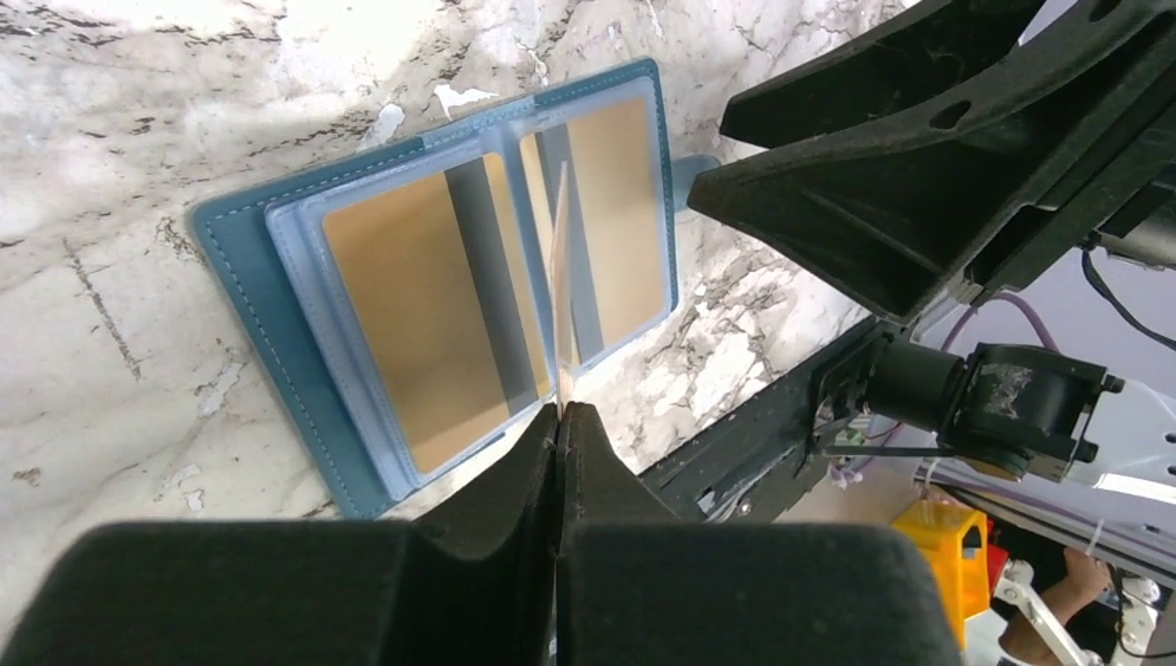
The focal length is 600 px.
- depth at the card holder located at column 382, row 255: 0.153 meters
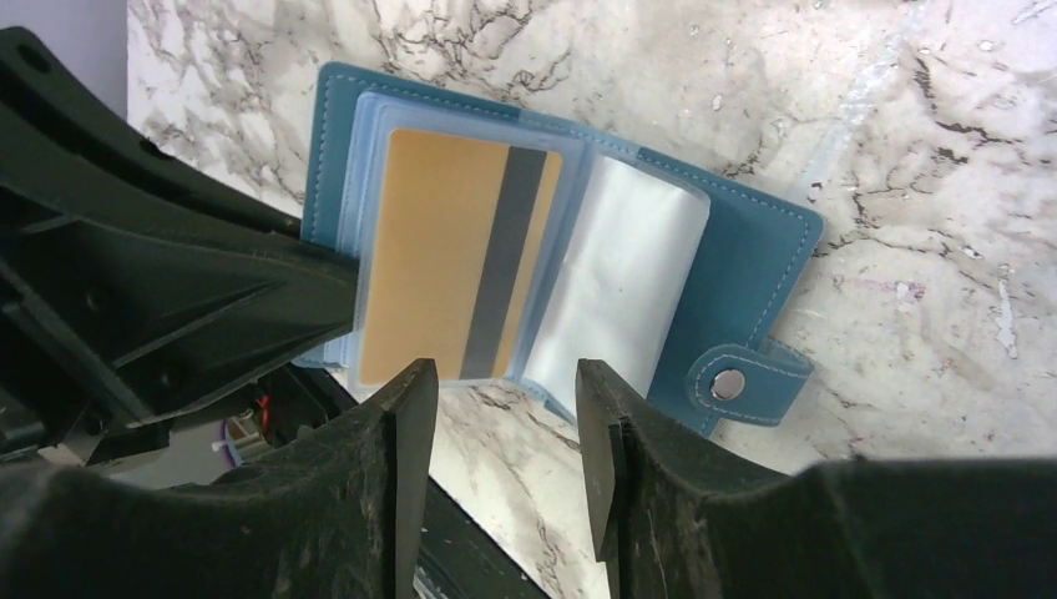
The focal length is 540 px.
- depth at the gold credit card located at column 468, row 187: 0.157 meters
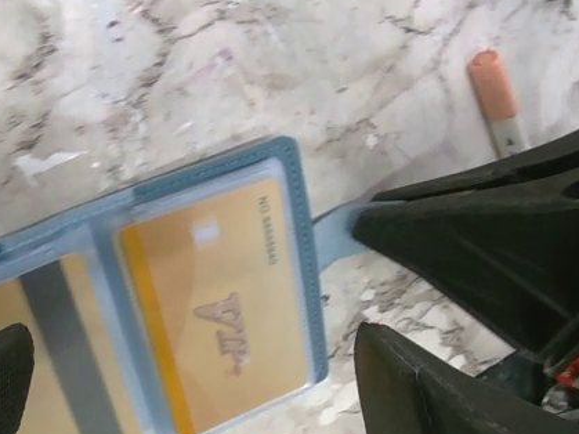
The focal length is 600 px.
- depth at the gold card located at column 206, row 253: 0.192 meters
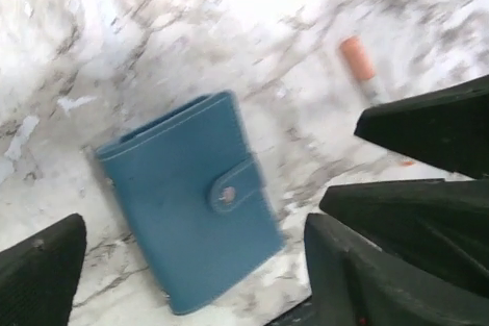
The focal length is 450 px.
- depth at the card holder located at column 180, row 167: 0.230 meters
